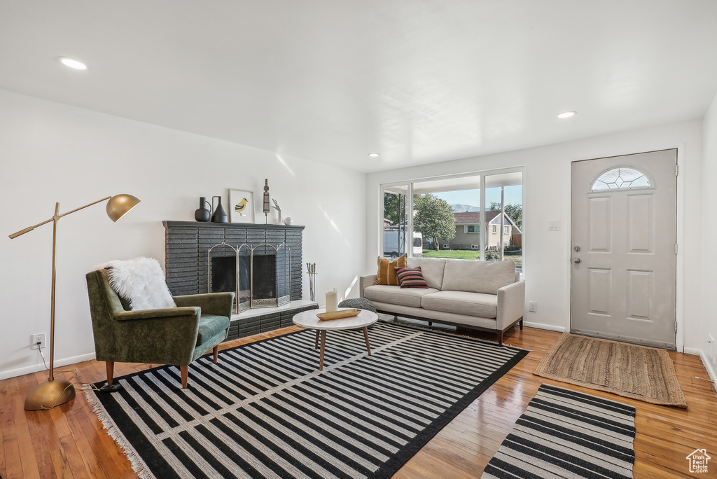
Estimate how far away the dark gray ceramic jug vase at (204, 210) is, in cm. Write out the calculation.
Edge pixels: (203, 196), (203, 221)
Actual size ≈ 27.7 cm
Size in pixels = 221 - 196 = 25 px
Focal length ≈ 350 px
Distance from the camera = focal length × actual size / size in pixels = 350 × 27.7 / 25 = 387.8 cm
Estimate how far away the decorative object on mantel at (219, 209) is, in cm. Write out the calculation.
Edge pixels: (219, 196), (219, 222)
Actual size ≈ 31.1 cm
Size in pixels = 222 - 196 = 26 px
Distance from the camera = focal length × actual size / size in pixels = 350 × 31.1 / 26 = 418.7 cm
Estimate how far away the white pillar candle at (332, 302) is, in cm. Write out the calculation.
Edge pixels: (331, 290), (331, 311)
Actual size ≈ 20.8 cm
Size in pixels = 311 - 290 = 21 px
Distance from the camera = focal length × actual size / size in pixels = 350 × 20.8 / 21 = 346.7 cm
